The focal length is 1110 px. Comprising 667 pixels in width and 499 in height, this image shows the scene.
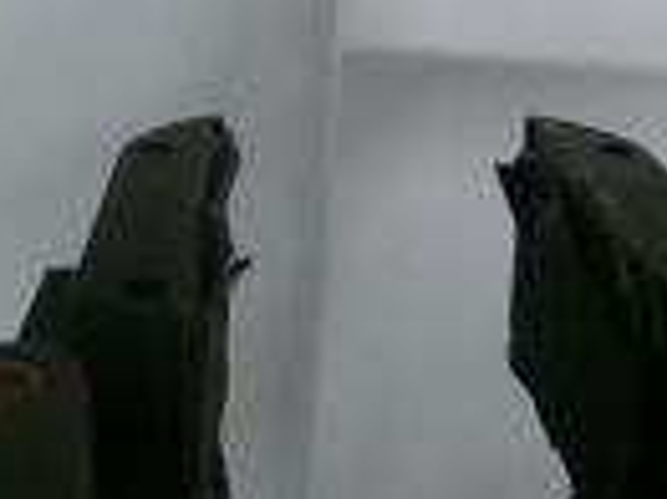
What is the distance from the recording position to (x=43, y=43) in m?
0.158

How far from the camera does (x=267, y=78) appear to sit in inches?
6.33

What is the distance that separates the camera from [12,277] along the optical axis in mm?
162

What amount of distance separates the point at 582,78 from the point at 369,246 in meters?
0.040

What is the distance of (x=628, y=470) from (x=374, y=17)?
9.4cm

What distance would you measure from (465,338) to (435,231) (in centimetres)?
1.7

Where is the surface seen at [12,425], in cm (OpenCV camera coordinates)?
(-2.0, 1.1, 6.8)

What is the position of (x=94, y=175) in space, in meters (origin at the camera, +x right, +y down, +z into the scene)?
(-0.035, -0.011, 0.161)

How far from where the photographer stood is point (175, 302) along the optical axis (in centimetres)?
7.6

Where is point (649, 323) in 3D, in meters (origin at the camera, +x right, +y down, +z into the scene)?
(0.022, 0.005, 0.080)

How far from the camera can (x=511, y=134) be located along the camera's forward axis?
16.4cm

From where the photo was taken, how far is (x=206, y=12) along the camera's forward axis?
0.159m

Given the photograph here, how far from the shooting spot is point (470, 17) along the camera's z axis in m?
0.161

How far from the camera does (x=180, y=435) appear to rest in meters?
0.078

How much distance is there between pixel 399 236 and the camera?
6.49 inches
